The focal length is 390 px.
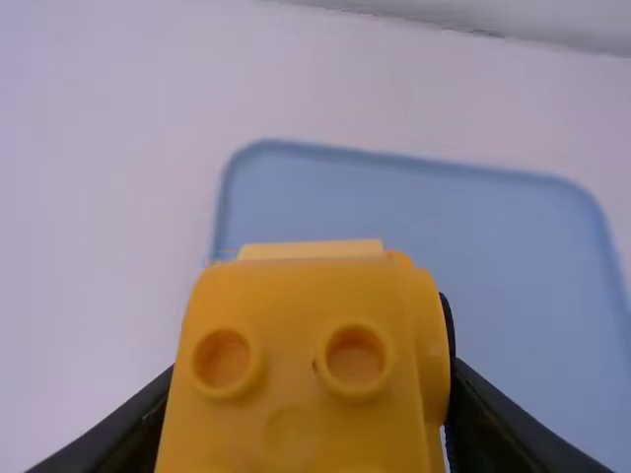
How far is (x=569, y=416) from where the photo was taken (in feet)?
0.75

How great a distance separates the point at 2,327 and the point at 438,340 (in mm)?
226

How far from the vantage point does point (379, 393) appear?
63mm

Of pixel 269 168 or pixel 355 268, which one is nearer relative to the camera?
pixel 355 268

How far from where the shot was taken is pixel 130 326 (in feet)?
0.69

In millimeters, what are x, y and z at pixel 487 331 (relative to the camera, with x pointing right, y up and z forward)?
(106, -56, 239)

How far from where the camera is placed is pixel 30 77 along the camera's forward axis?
254 mm

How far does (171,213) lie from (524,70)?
31.2cm

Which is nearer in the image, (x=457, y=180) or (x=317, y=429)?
(x=317, y=429)

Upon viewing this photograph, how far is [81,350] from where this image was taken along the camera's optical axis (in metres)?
0.20

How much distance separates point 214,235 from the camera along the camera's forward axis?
0.768 feet

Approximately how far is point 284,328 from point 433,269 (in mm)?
196

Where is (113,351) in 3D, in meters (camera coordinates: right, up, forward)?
(-0.107, -0.058, 0.203)

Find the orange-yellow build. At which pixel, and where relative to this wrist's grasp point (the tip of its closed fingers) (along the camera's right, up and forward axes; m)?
(287, 378), offset (-0.006, 0.011, -0.030)

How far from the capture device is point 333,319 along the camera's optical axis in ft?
0.23

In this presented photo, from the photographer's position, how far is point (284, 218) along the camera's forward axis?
0.800ft

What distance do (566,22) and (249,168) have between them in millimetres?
319

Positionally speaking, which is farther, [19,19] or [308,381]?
[19,19]
